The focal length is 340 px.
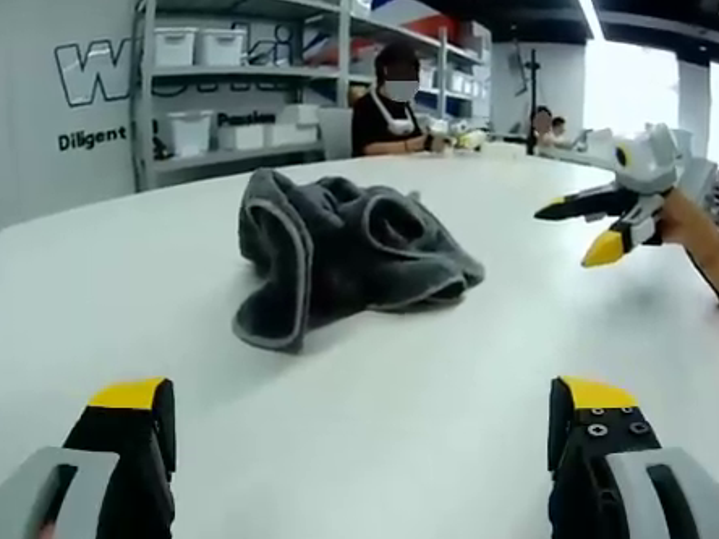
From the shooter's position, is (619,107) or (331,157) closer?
(331,157)

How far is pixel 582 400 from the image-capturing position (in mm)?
87

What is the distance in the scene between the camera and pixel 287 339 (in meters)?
0.25

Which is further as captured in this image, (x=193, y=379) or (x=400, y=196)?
(x=400, y=196)

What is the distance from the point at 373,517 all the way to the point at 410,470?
0.04 m

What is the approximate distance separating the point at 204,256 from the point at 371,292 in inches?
9.31

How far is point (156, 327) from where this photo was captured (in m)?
0.27

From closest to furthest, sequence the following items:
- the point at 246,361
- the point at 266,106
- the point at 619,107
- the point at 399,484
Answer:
the point at 399,484
the point at 246,361
the point at 266,106
the point at 619,107

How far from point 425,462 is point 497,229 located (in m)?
0.44

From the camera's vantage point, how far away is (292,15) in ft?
7.30

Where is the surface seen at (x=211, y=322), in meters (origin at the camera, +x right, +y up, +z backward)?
(-0.130, -0.049, -0.282)

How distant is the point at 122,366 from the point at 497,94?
6.41m

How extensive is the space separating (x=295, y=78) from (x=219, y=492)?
3.13 m

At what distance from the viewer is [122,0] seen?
140.1cm

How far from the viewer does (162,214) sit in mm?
577

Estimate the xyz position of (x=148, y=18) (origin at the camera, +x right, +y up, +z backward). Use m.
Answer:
(-1.166, 1.320, -1.222)

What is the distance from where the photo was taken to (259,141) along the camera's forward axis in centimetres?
217.8

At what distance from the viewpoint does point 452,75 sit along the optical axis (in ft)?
10.97

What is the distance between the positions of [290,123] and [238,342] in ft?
7.65

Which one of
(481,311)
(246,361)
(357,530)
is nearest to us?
(357,530)

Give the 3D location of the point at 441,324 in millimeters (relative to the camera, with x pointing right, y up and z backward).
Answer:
(71, -49, -291)

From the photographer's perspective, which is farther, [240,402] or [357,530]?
[240,402]

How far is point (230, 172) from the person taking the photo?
2.53 meters
